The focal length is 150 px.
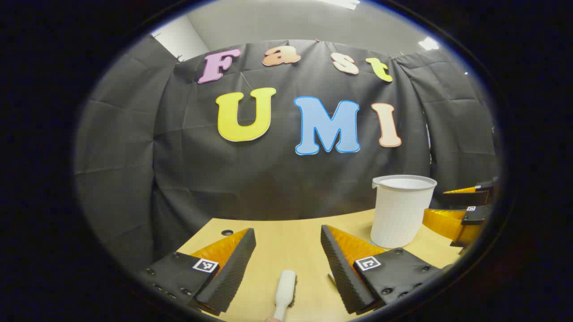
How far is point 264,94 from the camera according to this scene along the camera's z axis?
72.3cm

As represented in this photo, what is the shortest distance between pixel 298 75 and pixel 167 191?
46.87 inches

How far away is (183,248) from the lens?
0.359 m

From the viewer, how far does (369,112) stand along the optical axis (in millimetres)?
731

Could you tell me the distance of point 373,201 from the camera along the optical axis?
74.1 centimetres

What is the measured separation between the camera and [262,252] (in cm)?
43.7

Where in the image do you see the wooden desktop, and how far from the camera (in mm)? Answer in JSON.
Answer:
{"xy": [286, 232], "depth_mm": 594}

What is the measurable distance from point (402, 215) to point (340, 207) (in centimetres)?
43.6

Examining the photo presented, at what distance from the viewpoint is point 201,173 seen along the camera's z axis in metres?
0.702

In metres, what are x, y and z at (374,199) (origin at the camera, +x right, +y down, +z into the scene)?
(0.543, 0.253, 0.741)

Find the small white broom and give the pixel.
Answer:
(285,293)

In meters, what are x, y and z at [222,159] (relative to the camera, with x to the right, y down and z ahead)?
(-0.340, -0.020, 0.709)

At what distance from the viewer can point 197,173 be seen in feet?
2.299

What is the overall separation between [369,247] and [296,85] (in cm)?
88.0

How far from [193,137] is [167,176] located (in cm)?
35.6

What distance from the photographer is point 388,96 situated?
2.384 feet
